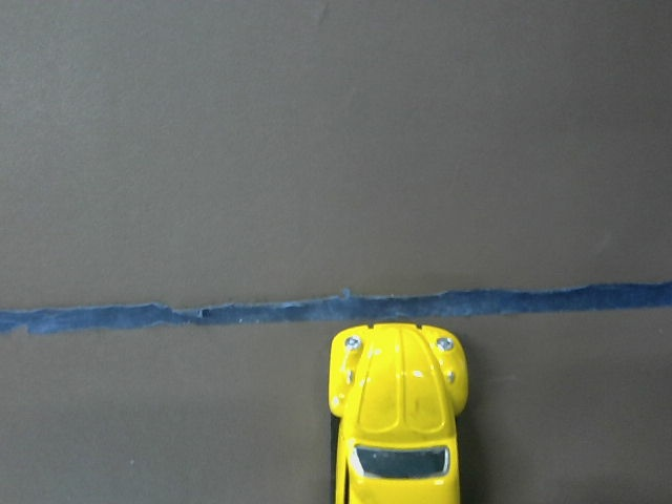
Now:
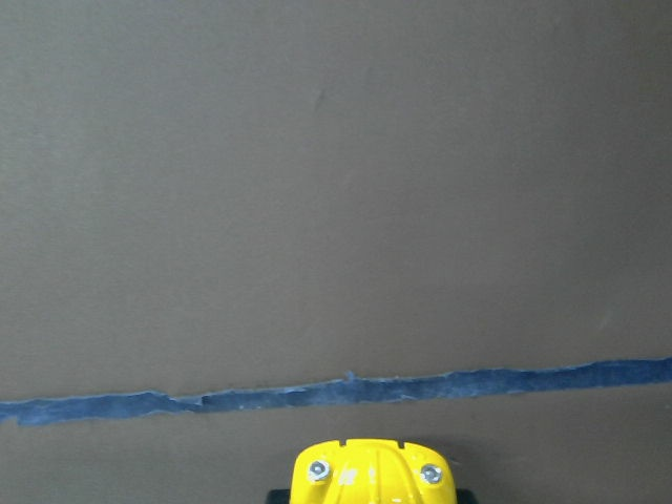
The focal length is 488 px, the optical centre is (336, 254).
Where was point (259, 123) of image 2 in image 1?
[262, 41]
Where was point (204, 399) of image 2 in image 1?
[204, 312]
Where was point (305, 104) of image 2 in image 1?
[307, 22]
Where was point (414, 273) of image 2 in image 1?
[412, 194]
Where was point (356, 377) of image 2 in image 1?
[352, 294]
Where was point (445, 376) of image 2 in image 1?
[440, 295]
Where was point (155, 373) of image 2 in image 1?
[159, 285]
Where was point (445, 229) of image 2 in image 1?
[445, 150]
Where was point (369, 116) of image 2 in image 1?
[371, 34]
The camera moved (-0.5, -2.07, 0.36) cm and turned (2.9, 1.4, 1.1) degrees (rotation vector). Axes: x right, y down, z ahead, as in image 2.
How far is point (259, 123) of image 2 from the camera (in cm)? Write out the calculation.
In image 1: (262, 41)
Lens distortion: small
Without the rotation = (262, 41) rotated by (-2.9, -1.4, -1.1) degrees = (248, 71)
Parallax in y = 71 - 123 = -52 px
Pixels from centre = 71 - 254 = -183 px
Depth = (focal length · move down - pixels from centre · move ahead) / parallax = (488 · (-2.07) - (-183) · 0.36) / (-52) = (-1010.16 - (-65.88)) / (-52) = -944.28 / (-52) = 18.2 cm
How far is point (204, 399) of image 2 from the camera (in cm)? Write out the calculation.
In image 1: (204, 312)
Lens distortion: small
Without the rotation = (204, 312) rotated by (-2.9, -1.4, -1.1) degrees = (191, 340)
Parallax in y = 340 - 399 = -59 px
Pixels from centre = 340 - 254 = 86 px
Depth = (focal length · move down - pixels from centre · move ahead) / parallax = (488 · (-2.07) - 86 · 0.36) / (-59) = (-1010.16 - 30.96) / (-59) = -1041.12 / (-59) = 17.6 cm
